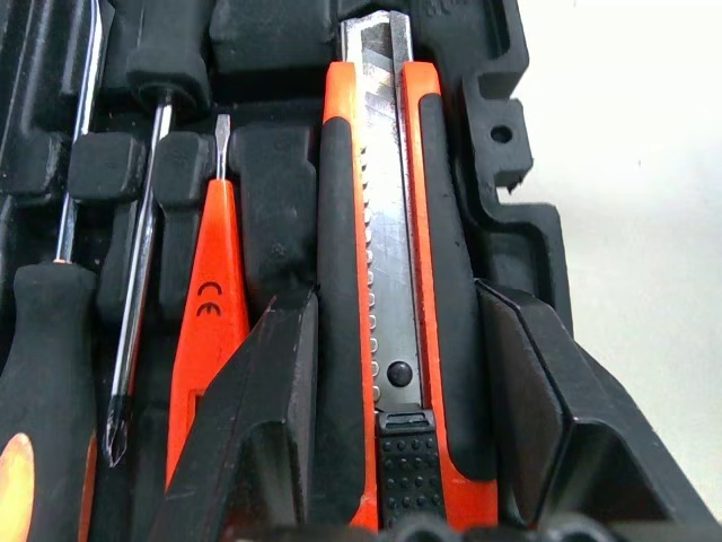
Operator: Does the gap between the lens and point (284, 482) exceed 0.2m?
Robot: No.
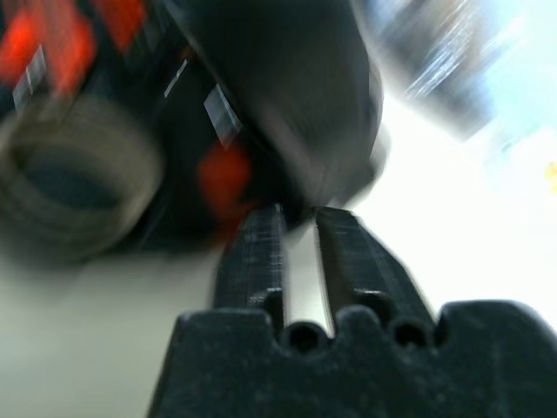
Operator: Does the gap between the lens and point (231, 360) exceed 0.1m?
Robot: No.
